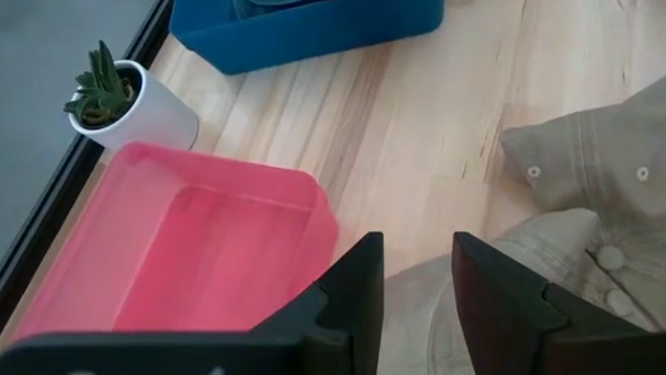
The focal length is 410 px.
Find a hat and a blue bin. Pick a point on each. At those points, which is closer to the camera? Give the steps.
Hat: at (665, 160), depth ≈ 23.9 cm
Blue bin: at (388, 13), depth ≈ 36.3 cm
Comparison: 23.9 < 36.3
Answer: hat
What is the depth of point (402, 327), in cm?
29.0
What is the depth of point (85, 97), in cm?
33.4
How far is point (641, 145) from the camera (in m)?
0.244
